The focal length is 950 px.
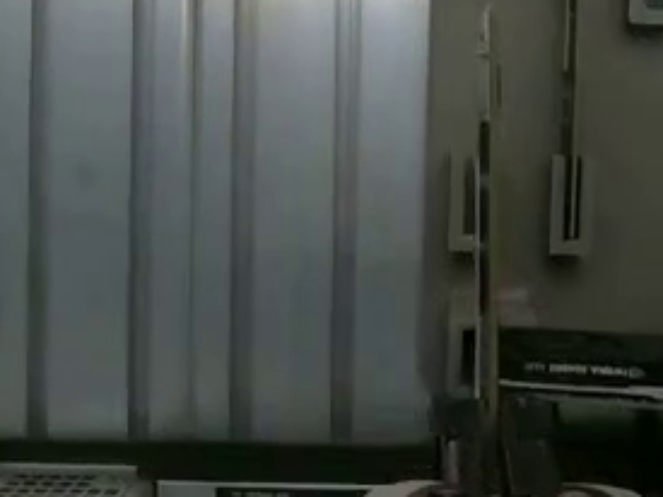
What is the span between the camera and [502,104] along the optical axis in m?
0.348

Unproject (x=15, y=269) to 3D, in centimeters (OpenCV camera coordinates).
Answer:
(-12.1, 0.7, 38.3)

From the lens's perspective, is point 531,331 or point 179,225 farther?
point 179,225

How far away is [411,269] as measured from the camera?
0.365 metres

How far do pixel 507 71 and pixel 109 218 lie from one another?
0.163m

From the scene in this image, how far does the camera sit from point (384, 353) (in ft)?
1.217

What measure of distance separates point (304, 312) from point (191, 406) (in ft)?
0.187

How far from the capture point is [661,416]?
36.5cm

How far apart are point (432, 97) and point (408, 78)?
0.013 meters

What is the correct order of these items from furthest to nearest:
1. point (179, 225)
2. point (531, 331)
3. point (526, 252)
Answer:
point (179, 225), point (526, 252), point (531, 331)

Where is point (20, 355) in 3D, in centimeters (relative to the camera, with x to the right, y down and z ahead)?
(-11.9, 4.0, 38.7)

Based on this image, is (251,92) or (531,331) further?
(251,92)

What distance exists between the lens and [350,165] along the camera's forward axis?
1.197 ft

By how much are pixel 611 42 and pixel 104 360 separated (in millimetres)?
229

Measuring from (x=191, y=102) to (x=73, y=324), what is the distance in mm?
97

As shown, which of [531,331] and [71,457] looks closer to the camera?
[531,331]

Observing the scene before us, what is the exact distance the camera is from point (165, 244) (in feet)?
1.235

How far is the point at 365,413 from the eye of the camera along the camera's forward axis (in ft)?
1.227

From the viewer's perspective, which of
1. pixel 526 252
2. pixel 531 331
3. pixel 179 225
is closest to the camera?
pixel 531 331

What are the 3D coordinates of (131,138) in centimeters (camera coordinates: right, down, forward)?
(-7.6, -4.3, 37.3)

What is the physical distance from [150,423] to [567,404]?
0.161 m

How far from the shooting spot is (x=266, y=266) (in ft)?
1.224

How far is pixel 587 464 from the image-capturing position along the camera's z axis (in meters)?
0.358
